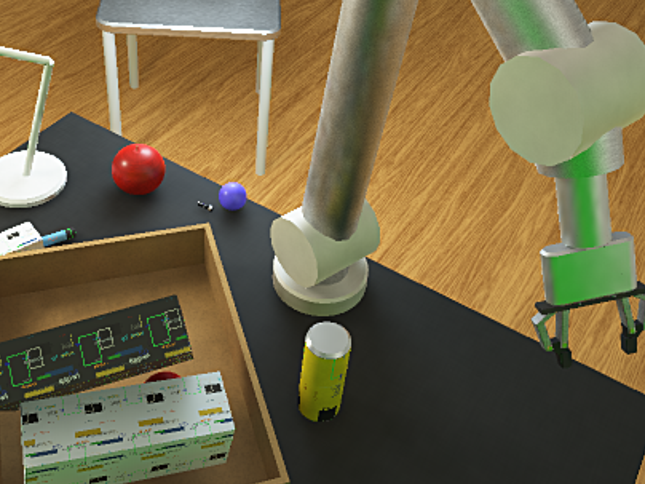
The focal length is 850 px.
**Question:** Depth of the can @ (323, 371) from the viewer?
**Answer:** 98.8 cm.

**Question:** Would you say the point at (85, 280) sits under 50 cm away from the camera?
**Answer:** No.

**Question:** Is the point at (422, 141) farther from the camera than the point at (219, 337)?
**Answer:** Yes.

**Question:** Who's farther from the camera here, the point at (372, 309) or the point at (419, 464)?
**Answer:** The point at (372, 309).

